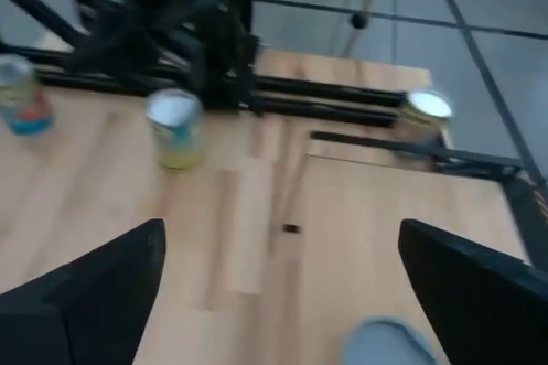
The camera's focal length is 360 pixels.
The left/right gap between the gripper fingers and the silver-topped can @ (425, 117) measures 220 mm to the right.
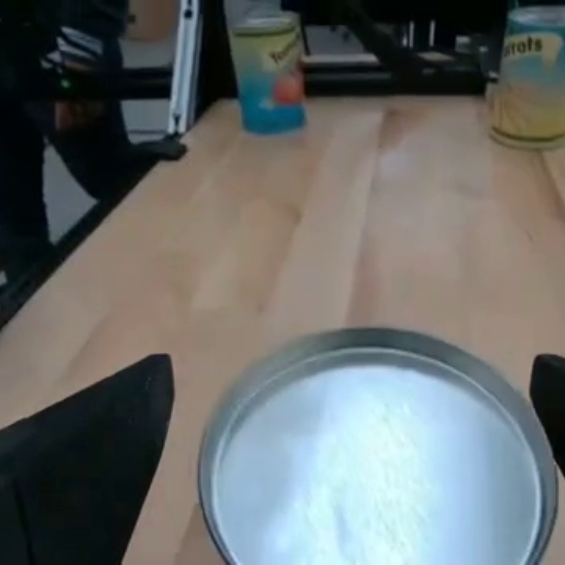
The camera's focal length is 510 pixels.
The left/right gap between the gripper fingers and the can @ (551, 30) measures 166 mm to the right.
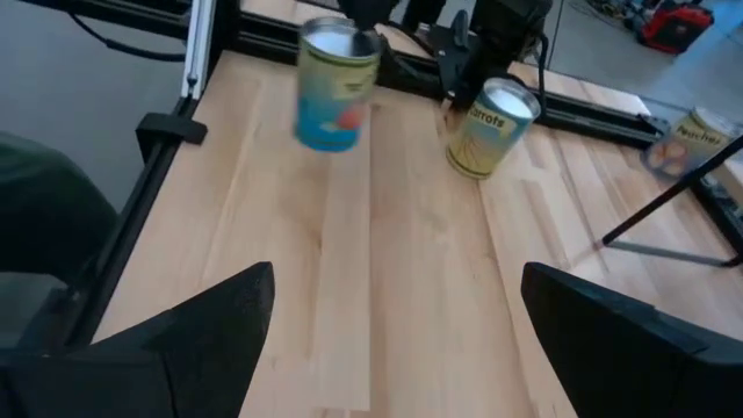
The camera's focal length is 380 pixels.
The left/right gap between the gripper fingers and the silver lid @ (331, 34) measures 46 mm to the left.
